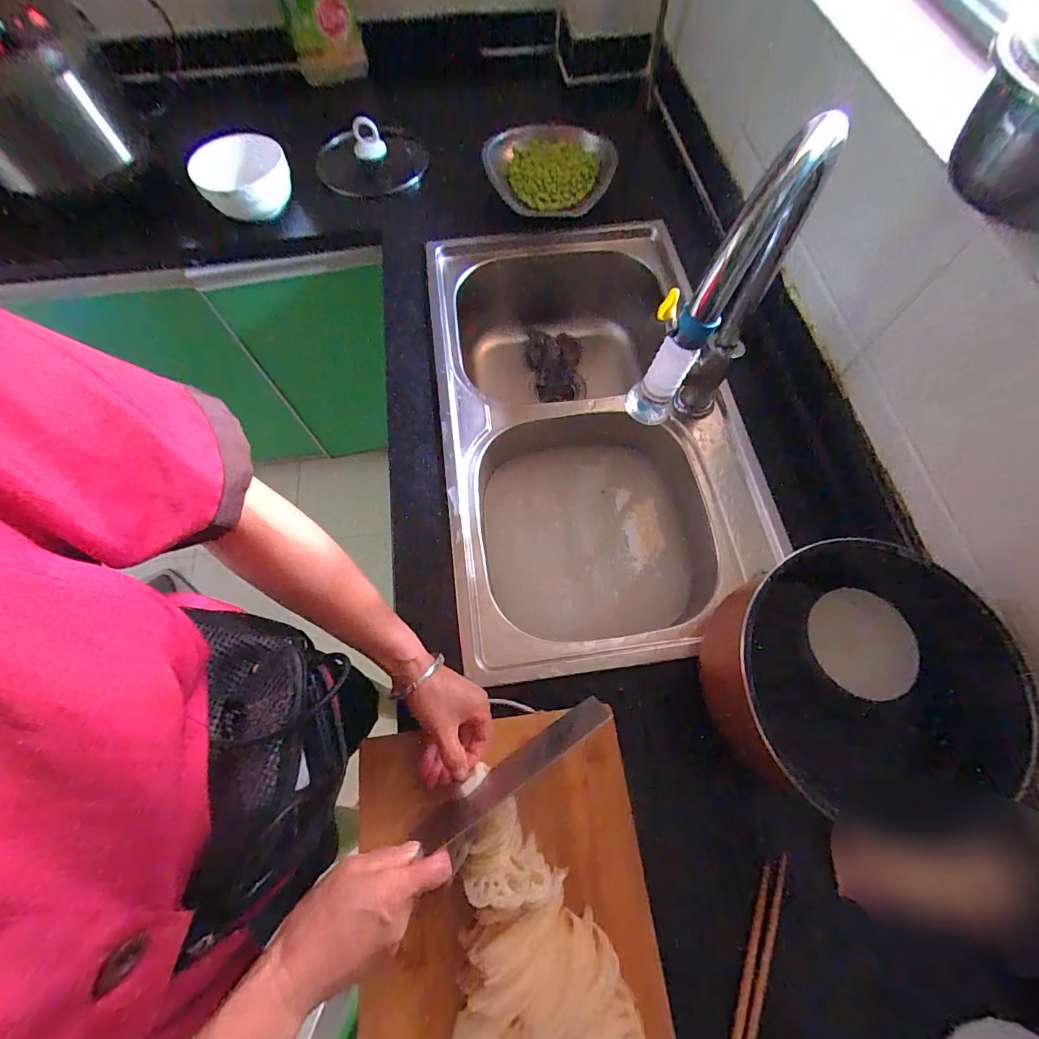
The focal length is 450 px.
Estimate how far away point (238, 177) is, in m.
0.70
